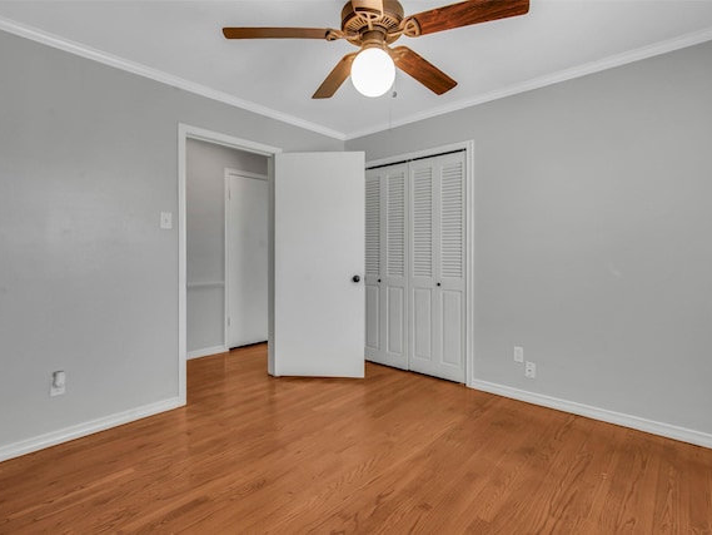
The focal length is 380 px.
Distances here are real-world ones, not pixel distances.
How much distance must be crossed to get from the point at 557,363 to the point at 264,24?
2899mm

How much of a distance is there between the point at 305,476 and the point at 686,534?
164cm

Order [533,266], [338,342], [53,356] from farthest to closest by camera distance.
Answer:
[338,342] > [533,266] > [53,356]

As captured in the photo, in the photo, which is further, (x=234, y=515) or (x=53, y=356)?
(x=53, y=356)

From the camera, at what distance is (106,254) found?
250 cm

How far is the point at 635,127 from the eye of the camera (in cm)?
237

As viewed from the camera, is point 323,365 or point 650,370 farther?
point 323,365

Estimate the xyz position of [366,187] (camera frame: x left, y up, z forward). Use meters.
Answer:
(-0.11, 0.83, 3.92)

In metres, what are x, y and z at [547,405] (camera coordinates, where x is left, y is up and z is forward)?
(-1.40, -1.00, 2.73)

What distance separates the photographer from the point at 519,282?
287 cm

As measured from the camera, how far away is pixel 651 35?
2.18m

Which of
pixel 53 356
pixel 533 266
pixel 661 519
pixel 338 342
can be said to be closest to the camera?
pixel 661 519

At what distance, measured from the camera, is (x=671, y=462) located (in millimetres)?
2000

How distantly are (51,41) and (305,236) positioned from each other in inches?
81.7

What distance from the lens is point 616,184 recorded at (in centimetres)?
244

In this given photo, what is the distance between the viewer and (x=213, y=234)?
173 inches

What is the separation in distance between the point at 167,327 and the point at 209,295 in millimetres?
1571

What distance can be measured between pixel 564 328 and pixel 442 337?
1005 millimetres

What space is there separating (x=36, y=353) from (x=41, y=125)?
1.33 m

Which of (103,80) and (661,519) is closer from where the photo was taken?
(661,519)

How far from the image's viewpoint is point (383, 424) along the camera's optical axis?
8.19 feet

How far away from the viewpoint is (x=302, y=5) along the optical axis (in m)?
1.95

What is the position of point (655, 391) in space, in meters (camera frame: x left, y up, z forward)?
(-1.86, -0.77, 2.31)
